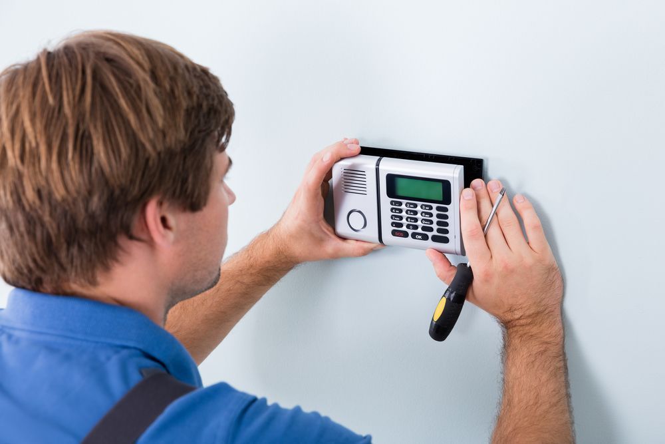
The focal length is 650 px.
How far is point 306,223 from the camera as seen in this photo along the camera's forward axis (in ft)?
2.89

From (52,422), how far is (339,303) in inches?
17.8

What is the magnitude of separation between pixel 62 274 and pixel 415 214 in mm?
424

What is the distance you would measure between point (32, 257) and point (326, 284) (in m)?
0.41

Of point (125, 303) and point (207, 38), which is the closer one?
point (125, 303)

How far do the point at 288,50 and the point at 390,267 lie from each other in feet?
1.08

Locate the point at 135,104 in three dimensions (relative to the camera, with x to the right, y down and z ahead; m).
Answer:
(-0.20, -0.12, 0.66)

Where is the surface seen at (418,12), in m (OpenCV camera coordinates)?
(0.10, -0.25, 0.76)

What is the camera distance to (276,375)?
3.48 ft

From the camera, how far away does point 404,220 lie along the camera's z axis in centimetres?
83

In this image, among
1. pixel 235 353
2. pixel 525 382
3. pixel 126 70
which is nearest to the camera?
pixel 126 70

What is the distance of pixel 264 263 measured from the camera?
0.96 metres

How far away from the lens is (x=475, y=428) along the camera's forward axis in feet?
3.06

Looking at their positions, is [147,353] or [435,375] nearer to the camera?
[147,353]

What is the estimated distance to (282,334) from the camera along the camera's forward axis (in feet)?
3.38

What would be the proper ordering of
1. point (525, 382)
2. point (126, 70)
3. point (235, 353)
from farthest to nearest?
1. point (235, 353)
2. point (525, 382)
3. point (126, 70)

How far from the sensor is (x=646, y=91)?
2.26ft

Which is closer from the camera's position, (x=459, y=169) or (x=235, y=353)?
(x=459, y=169)

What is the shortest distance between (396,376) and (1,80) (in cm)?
65

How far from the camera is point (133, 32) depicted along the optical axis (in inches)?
37.8

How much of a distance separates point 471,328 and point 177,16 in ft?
1.97

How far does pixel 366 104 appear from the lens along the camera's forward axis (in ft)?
2.74

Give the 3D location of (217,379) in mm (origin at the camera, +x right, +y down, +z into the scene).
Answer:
(-200, 275, 1129)
